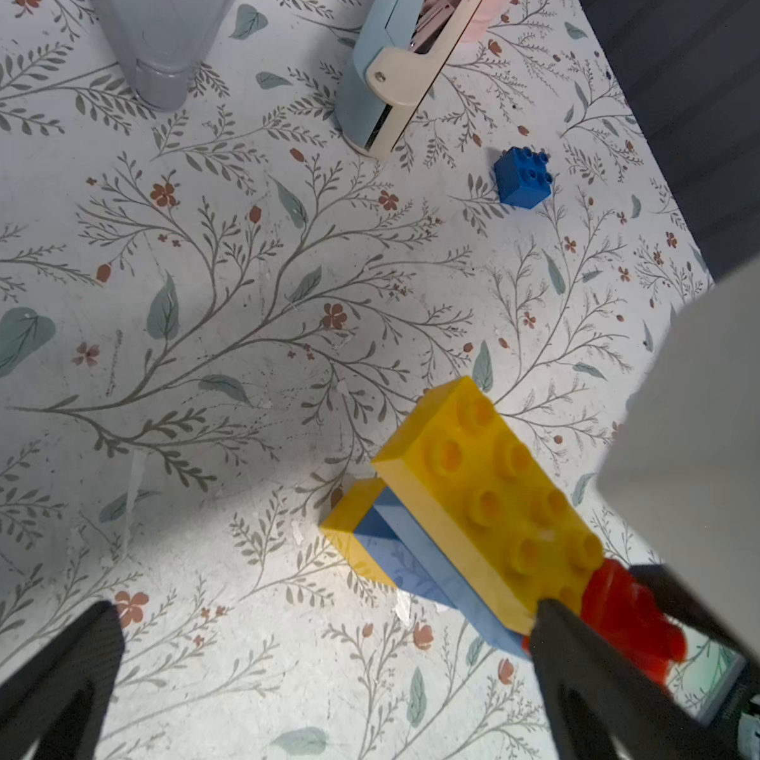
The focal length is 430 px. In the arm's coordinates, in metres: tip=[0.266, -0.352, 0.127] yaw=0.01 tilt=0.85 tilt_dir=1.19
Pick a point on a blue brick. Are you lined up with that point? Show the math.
Blue brick: at (522, 178)
Going straight down, the gripper lands at: (225, 569)
Gap right in the picture ≈ 0.191 m
Gap up in the picture ≈ 0.239 m
Picture right, in the arm's axes = (cos(yaw), sin(yaw)) = (cos(0.01), sin(0.01)) = (1.000, 0.010)
Picture up, in the arm's axes = (-sin(yaw), cos(yaw)) = (-0.010, 1.000)
Move = gap right × picture right + gap up × picture up = 0.191 × (1.000, 0.010) + 0.239 × (-0.010, 1.000) = (0.189, 0.241) m
Target = tip + move = (0.266, -0.352) + (0.189, 0.241) = (0.455, -0.111) m
Distance to move = √(0.189² + 0.241²) = 0.306 m
Lined up (within 0.02 m)? 0.306 ≥ 0.02, so no
